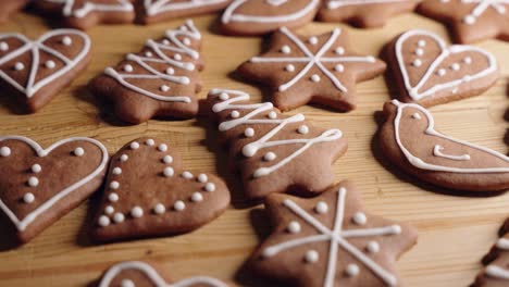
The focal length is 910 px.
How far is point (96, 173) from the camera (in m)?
0.417
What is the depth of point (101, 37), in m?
0.482
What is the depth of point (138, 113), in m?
0.440
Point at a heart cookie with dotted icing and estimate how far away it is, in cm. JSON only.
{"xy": [156, 195], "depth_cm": 40.9}
